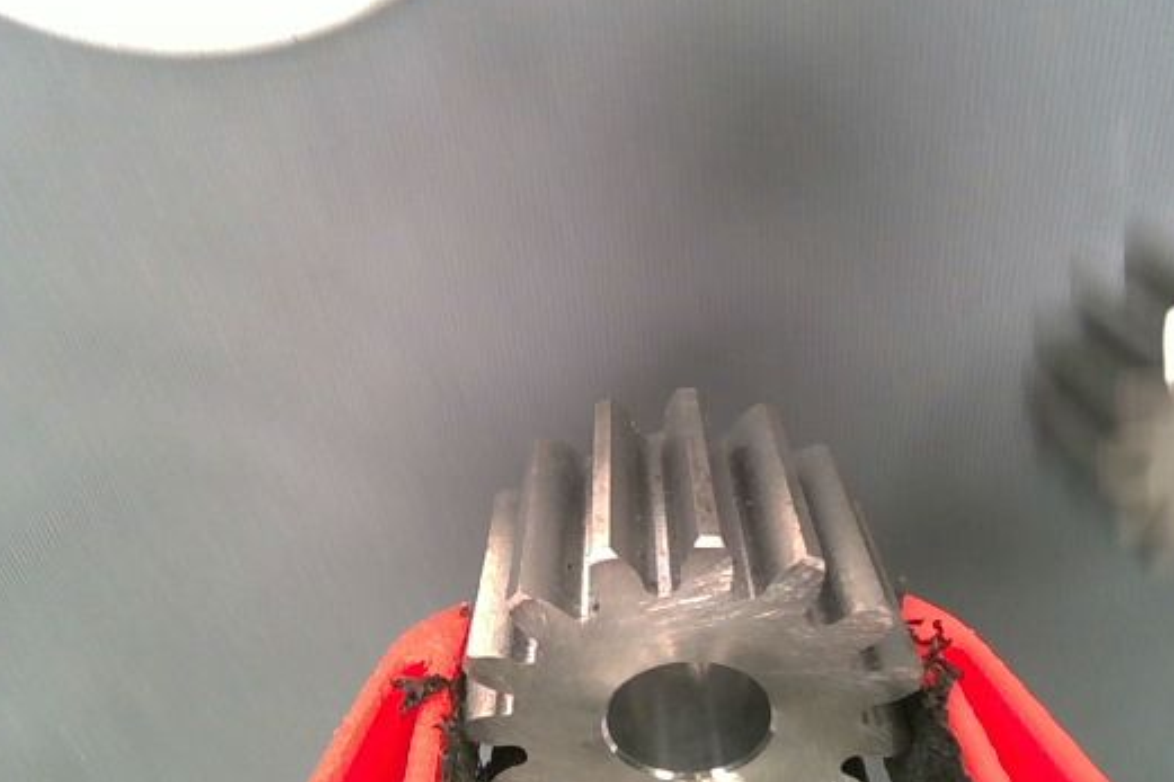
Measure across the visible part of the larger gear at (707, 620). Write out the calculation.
True span ≈ 3.7 cm
Edges: (474, 620), (900, 620)
Span in the image = 900 - 474 = 426 px
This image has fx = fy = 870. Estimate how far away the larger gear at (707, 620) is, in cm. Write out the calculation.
Distance from the camera = focal length × true span / span in the image = 870 × 3.7 / 426 = 7.6 cm
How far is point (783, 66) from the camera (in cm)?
12.9
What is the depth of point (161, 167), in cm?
14.0
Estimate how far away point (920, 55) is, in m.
0.128
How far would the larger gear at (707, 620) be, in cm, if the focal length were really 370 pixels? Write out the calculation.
Distance from the camera = focal length × true span / span in the image = 370 × 3.7 / 426 = 3.2 cm
